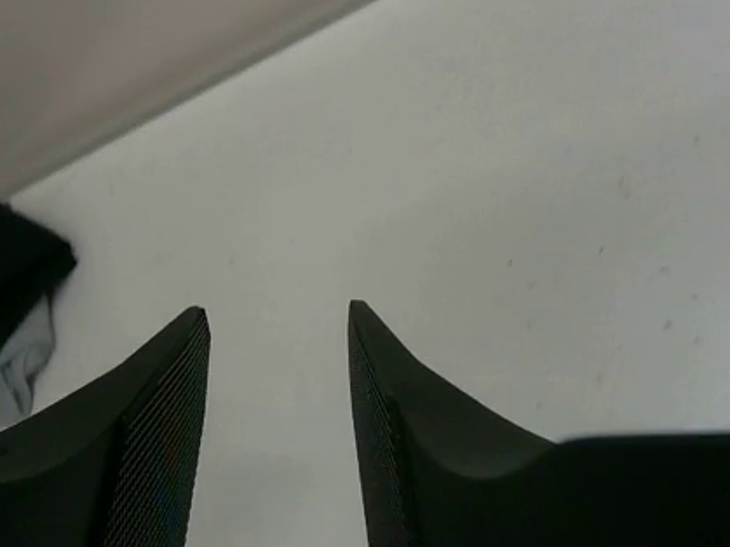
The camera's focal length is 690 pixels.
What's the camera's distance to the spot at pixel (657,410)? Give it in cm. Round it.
36
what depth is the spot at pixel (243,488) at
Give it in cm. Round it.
47
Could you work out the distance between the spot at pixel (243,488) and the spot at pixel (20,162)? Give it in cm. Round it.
56
